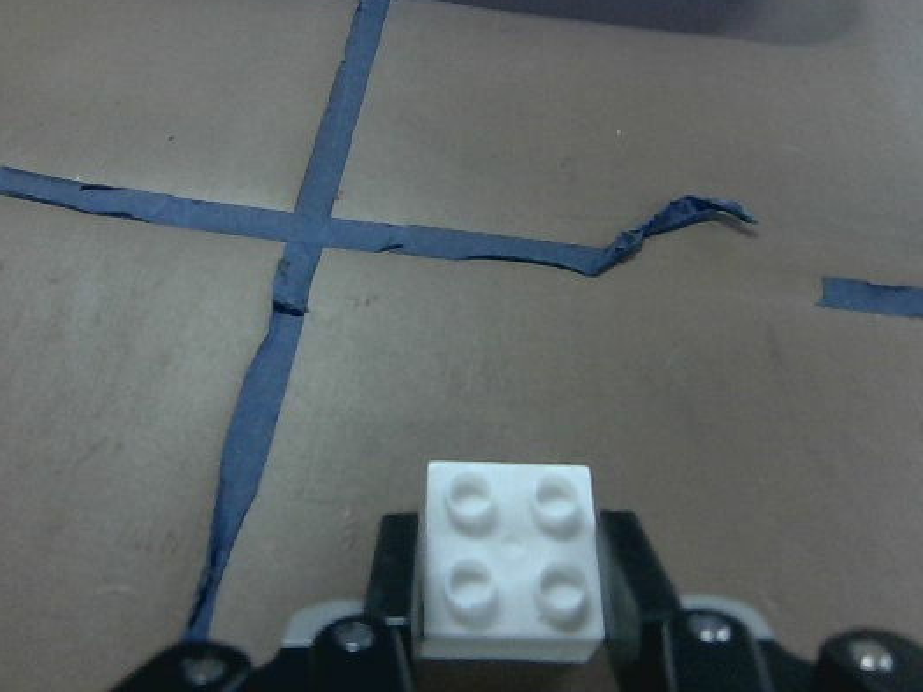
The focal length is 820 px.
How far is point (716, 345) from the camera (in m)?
0.203
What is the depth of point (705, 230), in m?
0.225
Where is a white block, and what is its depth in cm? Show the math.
Pixel: (508, 538)
Edge pixels: (513, 464), (513, 659)
Apparent size = 659 - 464 = 195 px
True size: about 3.4 cm
Depth = focal length * true size / apparent size = 820 * 3.4 / 195 = 14.3 cm
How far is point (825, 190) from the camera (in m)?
0.236
